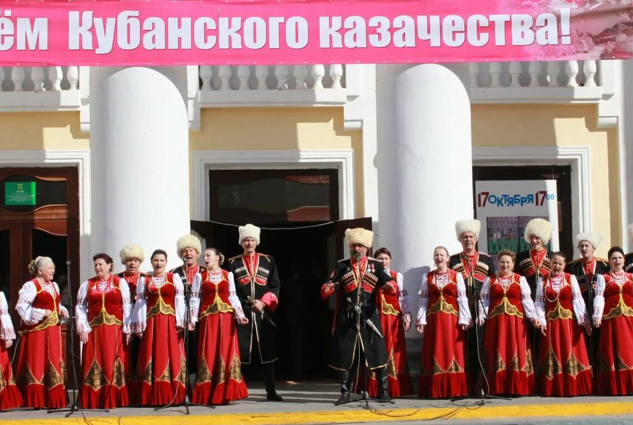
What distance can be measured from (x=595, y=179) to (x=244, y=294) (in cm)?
590

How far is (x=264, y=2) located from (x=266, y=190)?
3484 millimetres

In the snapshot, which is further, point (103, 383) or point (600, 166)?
point (600, 166)

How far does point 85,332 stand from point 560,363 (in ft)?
15.6

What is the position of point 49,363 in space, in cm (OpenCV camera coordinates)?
(-264, 149, 1106)

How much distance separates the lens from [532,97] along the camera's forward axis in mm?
14685

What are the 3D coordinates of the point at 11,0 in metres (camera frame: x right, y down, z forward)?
(-3.17, -2.20, 11.67)

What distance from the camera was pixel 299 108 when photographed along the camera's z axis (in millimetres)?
14590

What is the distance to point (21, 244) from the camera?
14497 mm

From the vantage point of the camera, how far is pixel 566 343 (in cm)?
1148

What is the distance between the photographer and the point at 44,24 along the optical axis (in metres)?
11.7

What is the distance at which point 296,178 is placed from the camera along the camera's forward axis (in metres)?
14.8

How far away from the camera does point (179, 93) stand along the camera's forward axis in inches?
476

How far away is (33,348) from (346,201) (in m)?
5.01

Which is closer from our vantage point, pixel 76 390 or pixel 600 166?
pixel 76 390

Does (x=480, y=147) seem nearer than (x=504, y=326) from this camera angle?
No

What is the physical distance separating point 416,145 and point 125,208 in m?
3.15

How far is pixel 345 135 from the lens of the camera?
578 inches

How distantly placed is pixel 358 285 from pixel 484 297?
1.35 metres

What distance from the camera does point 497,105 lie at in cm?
1483

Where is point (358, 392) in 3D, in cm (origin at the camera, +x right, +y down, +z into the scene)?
(42, 180, 1133)
